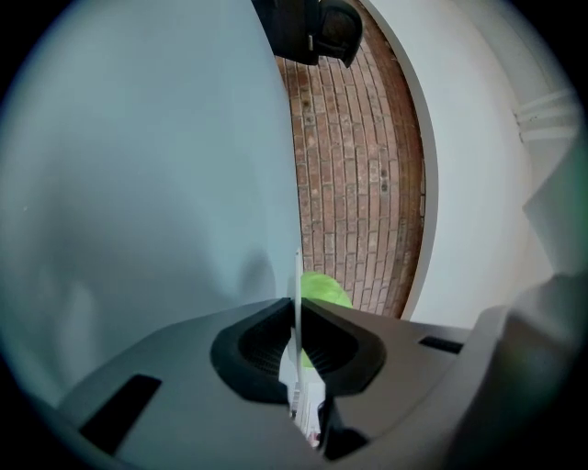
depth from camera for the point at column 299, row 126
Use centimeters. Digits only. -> 57.0
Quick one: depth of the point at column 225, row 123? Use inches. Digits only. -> 4.5
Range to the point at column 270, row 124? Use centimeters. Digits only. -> 26.5
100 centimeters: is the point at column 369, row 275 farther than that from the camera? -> no
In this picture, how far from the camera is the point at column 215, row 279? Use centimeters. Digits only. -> 10.6
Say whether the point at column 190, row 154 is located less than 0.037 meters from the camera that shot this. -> no
